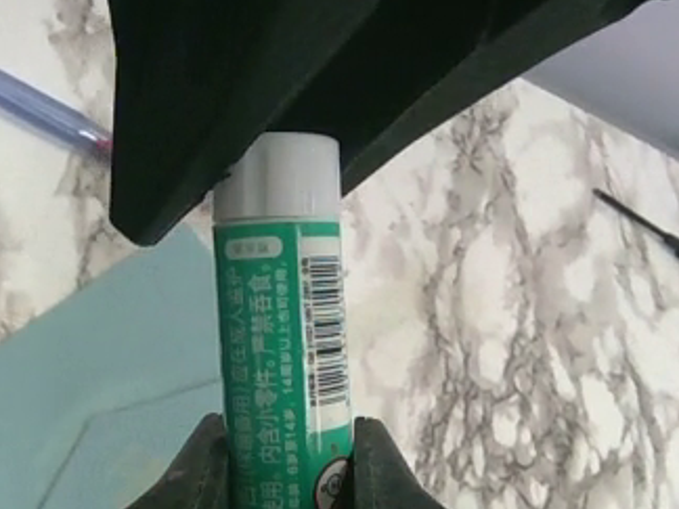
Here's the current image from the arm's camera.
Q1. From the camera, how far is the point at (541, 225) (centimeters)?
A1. 60.7 cm

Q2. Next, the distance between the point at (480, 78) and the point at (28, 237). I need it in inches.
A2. 12.4 in

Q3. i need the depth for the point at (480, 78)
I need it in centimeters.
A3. 11.6 cm

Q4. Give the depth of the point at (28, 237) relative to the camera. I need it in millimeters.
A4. 385 mm

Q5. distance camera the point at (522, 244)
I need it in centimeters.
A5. 58.6 cm

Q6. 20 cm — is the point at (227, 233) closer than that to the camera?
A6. yep

